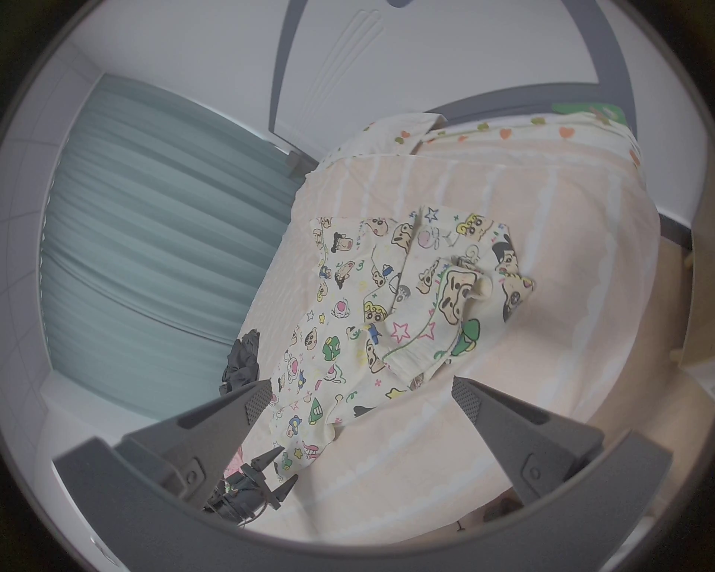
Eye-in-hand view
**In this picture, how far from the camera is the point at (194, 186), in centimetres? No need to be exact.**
108 centimetres.

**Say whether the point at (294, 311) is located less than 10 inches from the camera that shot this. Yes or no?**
No.

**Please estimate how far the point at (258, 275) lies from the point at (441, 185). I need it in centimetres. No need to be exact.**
160 centimetres.

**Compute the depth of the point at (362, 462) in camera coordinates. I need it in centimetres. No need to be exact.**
21 centimetres.

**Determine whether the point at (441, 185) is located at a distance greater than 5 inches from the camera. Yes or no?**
Yes.

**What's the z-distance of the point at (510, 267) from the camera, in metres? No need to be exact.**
0.16 metres.

